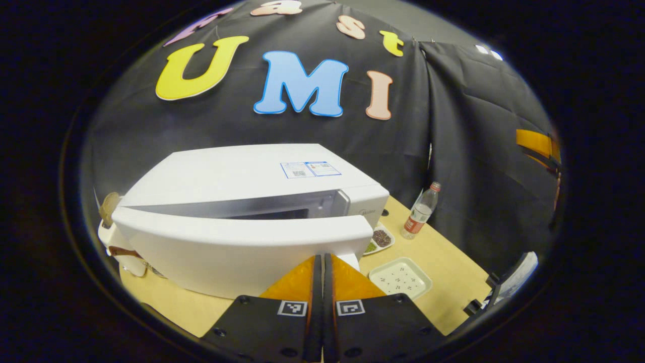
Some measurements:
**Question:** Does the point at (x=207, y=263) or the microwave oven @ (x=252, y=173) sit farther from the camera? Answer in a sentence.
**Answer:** The microwave oven @ (x=252, y=173) is the farther one.

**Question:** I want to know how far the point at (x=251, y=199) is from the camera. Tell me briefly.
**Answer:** Approximately 16.7 centimeters.

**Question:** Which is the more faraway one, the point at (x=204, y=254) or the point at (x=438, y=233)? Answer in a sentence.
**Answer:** The point at (x=438, y=233) is more distant.

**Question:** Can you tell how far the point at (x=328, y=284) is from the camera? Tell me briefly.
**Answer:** About 8.8 centimeters.

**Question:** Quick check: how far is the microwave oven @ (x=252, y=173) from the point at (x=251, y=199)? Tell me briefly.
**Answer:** Approximately 7.0 centimeters.

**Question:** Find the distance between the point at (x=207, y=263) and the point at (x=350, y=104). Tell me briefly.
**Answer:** Close to 73.8 centimeters.

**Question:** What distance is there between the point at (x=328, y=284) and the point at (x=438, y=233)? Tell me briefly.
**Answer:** ~63.8 centimeters

